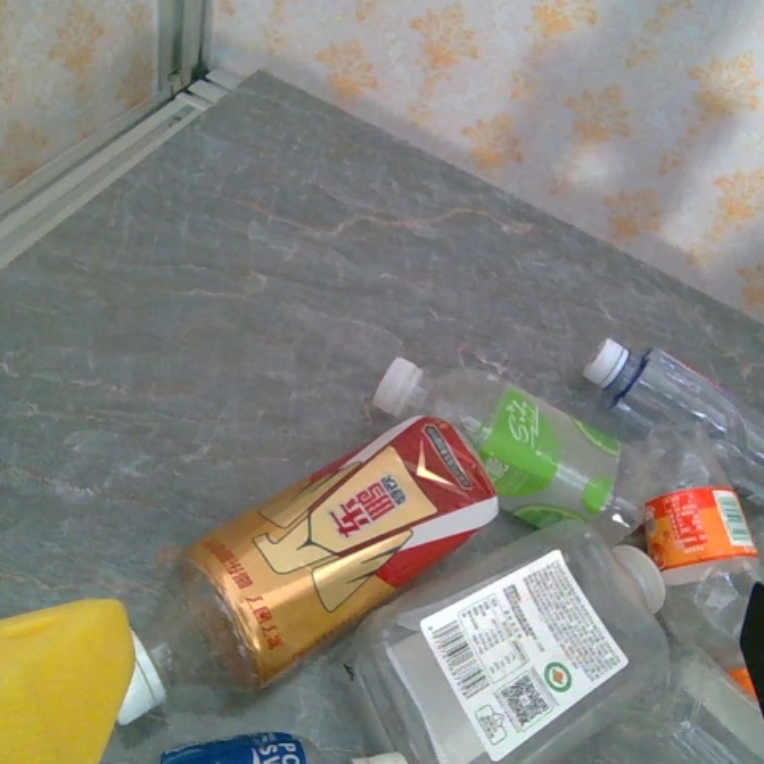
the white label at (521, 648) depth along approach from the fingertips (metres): 0.13
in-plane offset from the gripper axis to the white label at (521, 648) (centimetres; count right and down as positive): [4, 15]
